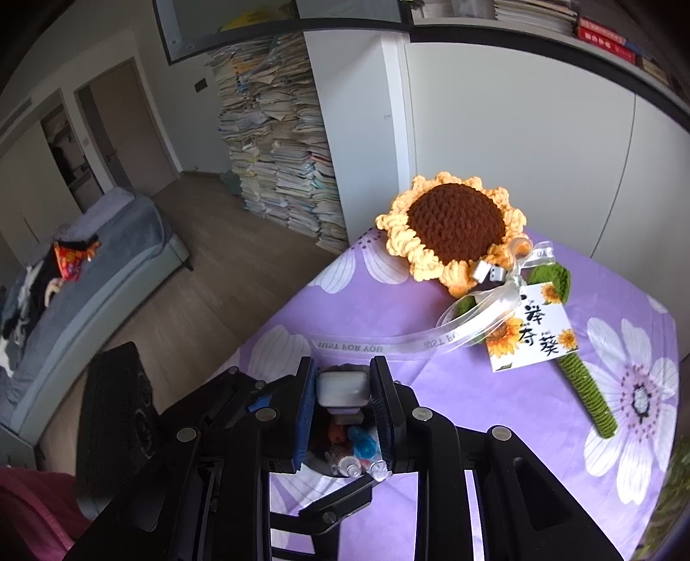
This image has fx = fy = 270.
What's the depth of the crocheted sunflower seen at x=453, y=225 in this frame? around 28.1 cm
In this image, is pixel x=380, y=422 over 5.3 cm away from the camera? yes
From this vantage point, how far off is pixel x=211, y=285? around 118.0 cm
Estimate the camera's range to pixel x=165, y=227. around 106.8 cm
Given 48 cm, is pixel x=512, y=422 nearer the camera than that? yes
